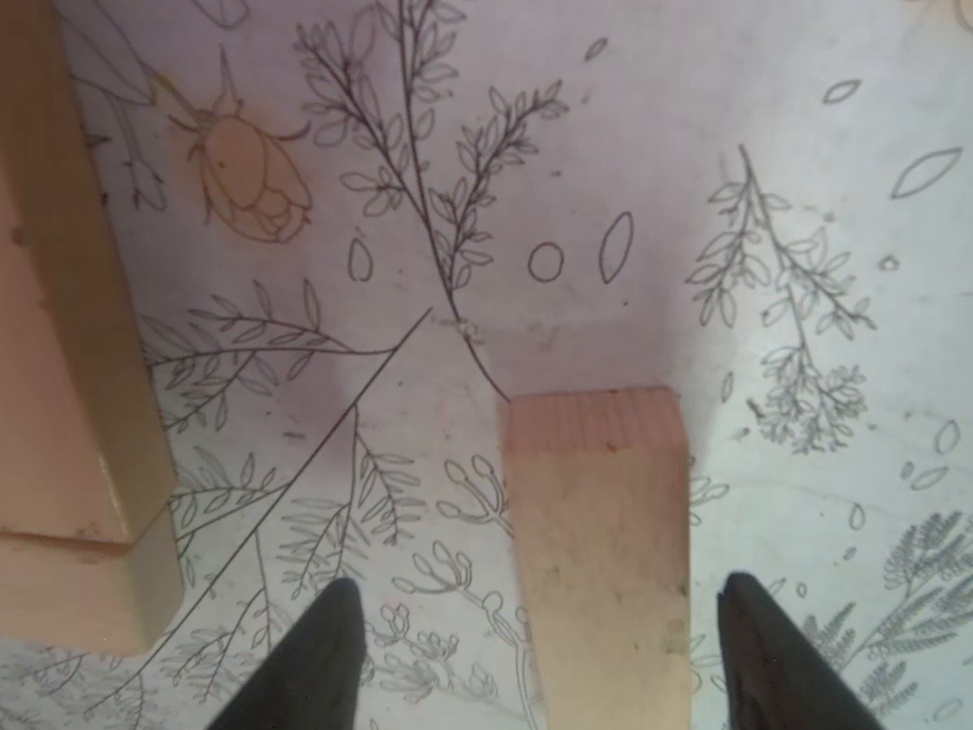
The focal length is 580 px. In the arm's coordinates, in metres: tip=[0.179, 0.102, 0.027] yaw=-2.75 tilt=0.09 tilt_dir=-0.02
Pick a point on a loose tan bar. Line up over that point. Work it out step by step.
Loose tan bar: pixel (600, 536)
Spot straight below the gripper: (546, 585)
Error right in the picture ~ 0.010 m
Error up in the picture ~ 0.010 m
Picture right, in the arm's axes = (cos(yaw), sin(yaw)) = (cos(-2.75), sin(-2.75)) = (-0.924, -0.382)
Picture up, in the arm's axes = (-sin(yaw), cos(yaw)) = (0.382, -0.924)
Move = error right * picture right + error up * picture up = 0.010 * (-0.924, -0.382) + 0.010 * (0.382, -0.924) = (-0.005, -0.013) m
Target = tip + move = (0.179, 0.102) + (-0.005, -0.013) = (0.174, 0.089) m
Distance to move = sqrt((-0.005)**2 + (-0.013)**2) = 0.014 m
Lined up to begin with (within 0.02 m)? 0.014 < 0.02, so yes
